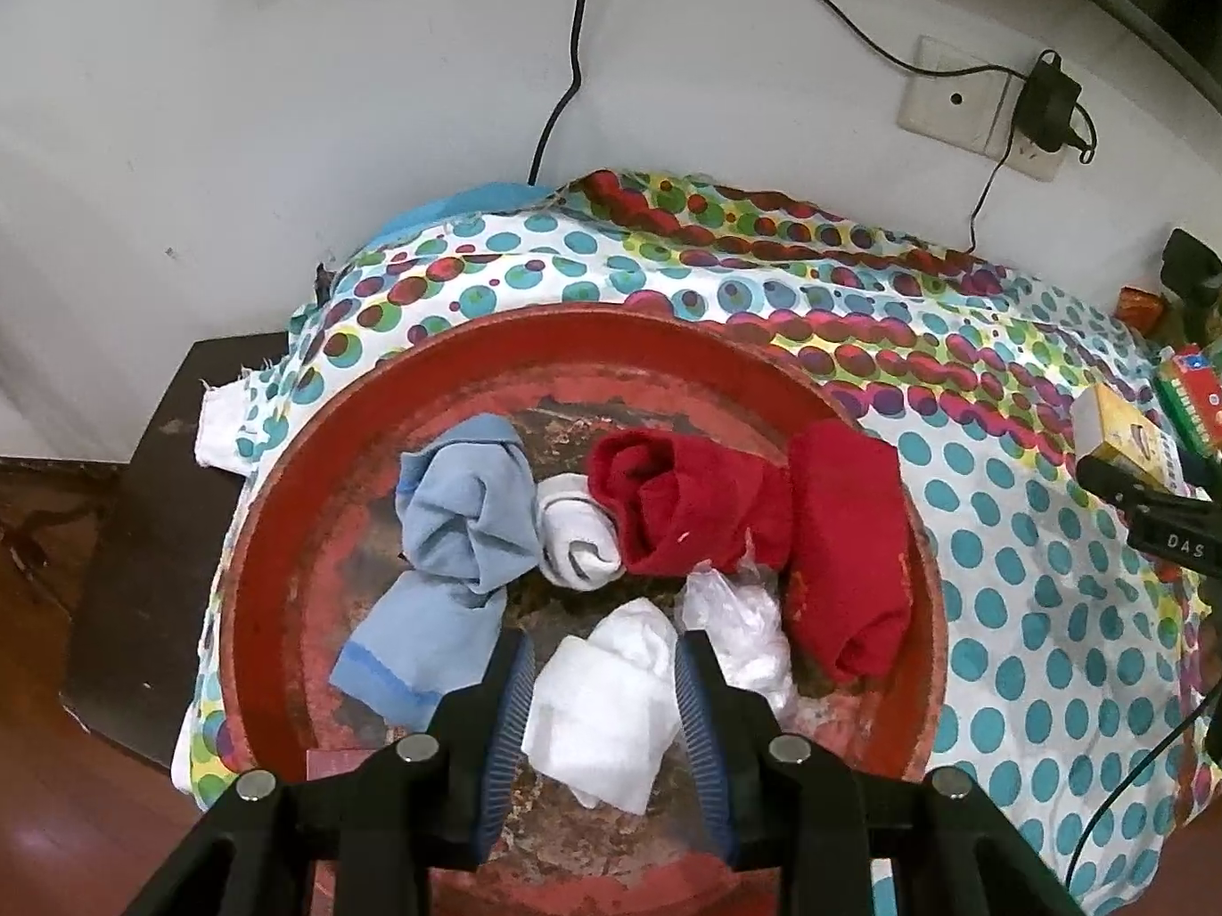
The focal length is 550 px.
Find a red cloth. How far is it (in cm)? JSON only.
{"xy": [683, 499], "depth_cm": 19.2}
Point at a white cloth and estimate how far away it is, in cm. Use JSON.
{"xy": [578, 552], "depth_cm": 20.7}
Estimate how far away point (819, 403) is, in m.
0.266
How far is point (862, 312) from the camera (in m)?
0.357
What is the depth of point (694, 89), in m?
0.324
